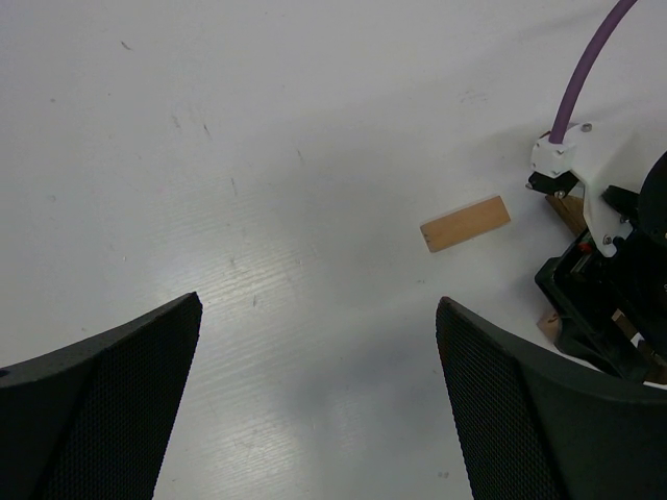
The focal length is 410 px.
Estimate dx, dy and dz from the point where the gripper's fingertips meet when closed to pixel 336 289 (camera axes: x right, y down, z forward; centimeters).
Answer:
(0.9, 1.4, 20.2)

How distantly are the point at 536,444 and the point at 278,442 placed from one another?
0.295m

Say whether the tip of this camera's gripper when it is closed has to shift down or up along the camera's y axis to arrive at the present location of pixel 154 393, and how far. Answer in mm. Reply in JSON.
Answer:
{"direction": "down", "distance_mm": 21}

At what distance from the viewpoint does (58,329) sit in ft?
1.094

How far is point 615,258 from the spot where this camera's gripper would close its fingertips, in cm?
19.4

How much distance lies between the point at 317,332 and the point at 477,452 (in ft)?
0.808

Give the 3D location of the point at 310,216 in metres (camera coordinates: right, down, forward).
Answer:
(-0.019, -0.032, 0.359)

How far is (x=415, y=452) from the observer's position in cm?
33.7

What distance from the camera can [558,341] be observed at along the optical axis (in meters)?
0.321

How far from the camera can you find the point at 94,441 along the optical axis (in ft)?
0.276

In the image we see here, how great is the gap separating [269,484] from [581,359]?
0.868 ft

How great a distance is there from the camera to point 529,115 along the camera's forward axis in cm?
38.5

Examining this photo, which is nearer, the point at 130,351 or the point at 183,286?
the point at 130,351

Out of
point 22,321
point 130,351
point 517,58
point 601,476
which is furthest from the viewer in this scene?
point 517,58

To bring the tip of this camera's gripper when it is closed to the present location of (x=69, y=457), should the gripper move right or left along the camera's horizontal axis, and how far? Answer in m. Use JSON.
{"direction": "left", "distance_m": 0.044}

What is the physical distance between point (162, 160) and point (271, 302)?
0.520 ft

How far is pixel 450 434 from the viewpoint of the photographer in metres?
0.340

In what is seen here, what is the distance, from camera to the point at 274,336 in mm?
343

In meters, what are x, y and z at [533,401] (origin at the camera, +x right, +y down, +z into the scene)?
(0.038, 0.028, 0.076)

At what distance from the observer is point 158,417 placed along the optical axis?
4.50 inches

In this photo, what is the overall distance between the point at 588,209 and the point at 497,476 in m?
0.199

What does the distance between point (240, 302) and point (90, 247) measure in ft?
0.448

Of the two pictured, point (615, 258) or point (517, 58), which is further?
point (517, 58)

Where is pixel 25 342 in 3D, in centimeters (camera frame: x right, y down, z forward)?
(-25.1, 7.4, 33.1)

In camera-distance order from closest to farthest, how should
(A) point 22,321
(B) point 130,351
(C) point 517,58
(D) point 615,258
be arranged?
1. (B) point 130,351
2. (D) point 615,258
3. (A) point 22,321
4. (C) point 517,58

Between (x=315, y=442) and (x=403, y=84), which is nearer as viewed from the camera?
(x=315, y=442)

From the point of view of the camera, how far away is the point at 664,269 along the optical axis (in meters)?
0.223
